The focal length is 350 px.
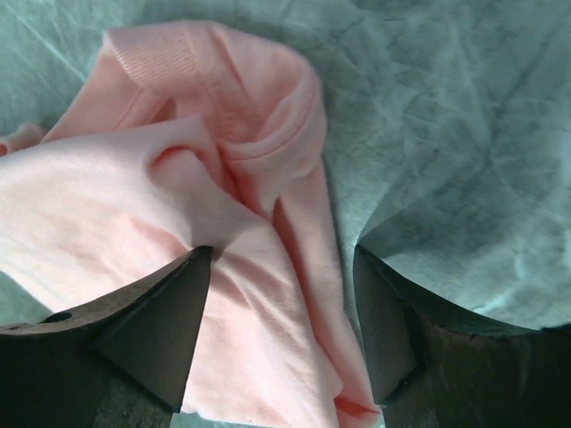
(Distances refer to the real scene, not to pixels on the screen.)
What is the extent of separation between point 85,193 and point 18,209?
0.04 m

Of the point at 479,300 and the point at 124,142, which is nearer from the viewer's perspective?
the point at 124,142

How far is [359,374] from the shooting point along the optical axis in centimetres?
19.0

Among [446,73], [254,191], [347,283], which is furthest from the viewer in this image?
[347,283]

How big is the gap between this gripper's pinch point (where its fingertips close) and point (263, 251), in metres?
0.01

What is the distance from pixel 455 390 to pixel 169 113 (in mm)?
121

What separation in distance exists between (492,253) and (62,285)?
0.21m

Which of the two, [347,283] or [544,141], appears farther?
[347,283]

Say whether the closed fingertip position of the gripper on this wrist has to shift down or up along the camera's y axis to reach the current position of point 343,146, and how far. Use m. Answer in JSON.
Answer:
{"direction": "up", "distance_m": 0.042}

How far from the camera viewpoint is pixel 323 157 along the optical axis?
0.13m

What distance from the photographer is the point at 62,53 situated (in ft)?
0.49

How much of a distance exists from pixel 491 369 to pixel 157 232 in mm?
129

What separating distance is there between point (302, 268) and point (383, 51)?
87 mm

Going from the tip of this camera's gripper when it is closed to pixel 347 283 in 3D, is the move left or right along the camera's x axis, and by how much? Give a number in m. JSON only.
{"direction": "right", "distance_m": 0.031}

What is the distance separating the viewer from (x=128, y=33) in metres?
0.11

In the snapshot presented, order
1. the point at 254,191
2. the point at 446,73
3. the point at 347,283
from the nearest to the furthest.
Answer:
the point at 446,73 < the point at 254,191 < the point at 347,283

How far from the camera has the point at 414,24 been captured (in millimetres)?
94

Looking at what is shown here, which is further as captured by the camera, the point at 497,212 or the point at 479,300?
the point at 479,300

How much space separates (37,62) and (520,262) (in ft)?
0.71

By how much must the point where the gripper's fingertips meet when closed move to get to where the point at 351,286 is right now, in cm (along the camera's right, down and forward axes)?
(3.3, 1.6, 1.4)

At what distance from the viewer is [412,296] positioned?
0.298 feet

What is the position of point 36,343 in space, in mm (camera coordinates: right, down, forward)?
(-37, 19, 51)

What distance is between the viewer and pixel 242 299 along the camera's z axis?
0.511ft

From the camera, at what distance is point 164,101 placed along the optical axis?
4.89 inches

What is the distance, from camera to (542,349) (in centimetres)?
4.1

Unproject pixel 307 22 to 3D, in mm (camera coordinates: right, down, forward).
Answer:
(4, -57, 104)

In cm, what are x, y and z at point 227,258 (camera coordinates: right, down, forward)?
(-2.6, 1.8, 14.1)
